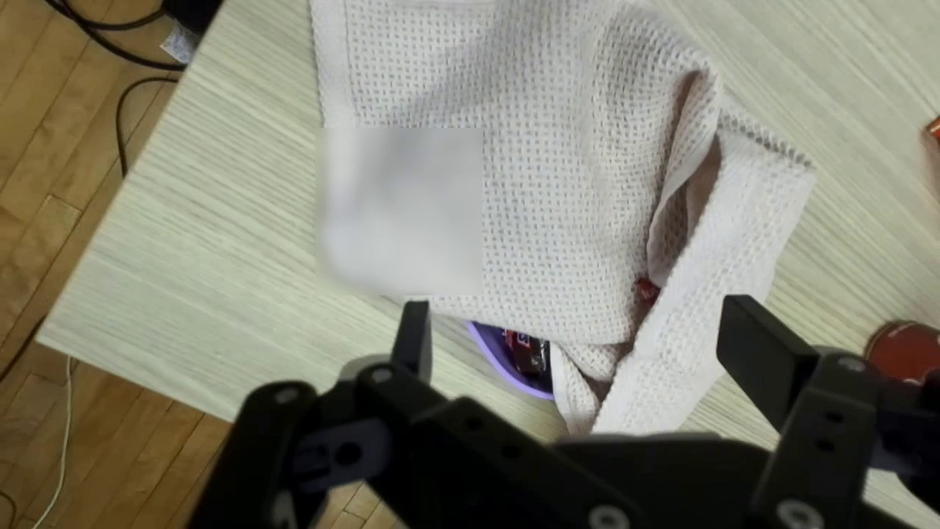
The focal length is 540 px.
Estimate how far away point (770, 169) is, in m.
0.255
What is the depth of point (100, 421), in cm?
99.5
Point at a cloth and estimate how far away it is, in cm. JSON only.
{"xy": [644, 186], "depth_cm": 28.1}
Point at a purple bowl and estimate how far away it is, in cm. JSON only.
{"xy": [487, 335], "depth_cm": 30.1}
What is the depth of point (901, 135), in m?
0.357
